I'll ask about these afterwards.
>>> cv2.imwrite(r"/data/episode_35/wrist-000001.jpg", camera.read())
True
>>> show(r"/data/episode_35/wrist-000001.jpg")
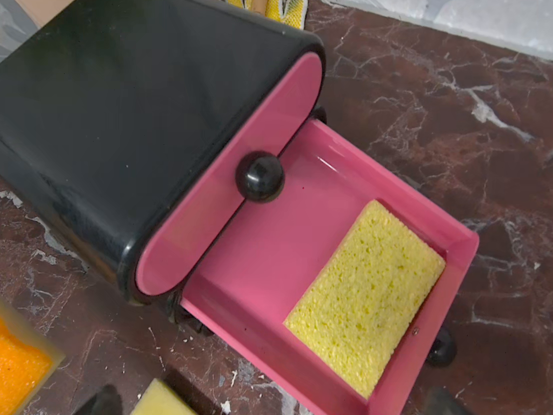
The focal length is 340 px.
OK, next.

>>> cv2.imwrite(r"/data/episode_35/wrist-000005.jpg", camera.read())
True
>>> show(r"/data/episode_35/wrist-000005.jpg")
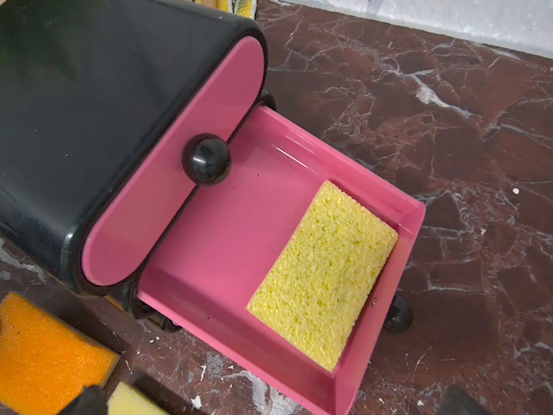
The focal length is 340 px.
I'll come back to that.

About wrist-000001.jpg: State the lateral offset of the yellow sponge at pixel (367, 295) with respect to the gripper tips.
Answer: About 74 millimeters to the right.
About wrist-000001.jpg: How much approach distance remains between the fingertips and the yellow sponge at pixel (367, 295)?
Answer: Approximately 144 millimeters.
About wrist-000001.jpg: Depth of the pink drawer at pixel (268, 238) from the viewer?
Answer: Maybe 280 millimeters.
